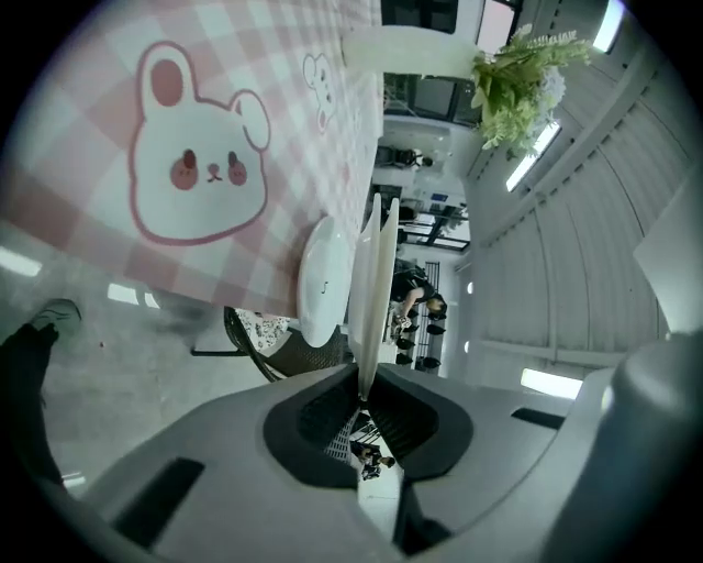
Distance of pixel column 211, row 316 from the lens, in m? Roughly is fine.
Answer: 0.7 meters
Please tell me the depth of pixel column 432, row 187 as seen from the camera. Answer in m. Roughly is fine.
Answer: 4.0 meters
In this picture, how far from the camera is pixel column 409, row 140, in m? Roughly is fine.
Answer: 2.5 meters
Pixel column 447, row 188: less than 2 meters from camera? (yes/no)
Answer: no
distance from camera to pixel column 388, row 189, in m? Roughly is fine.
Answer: 4.3 meters
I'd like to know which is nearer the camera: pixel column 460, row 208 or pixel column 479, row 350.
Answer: pixel column 479, row 350
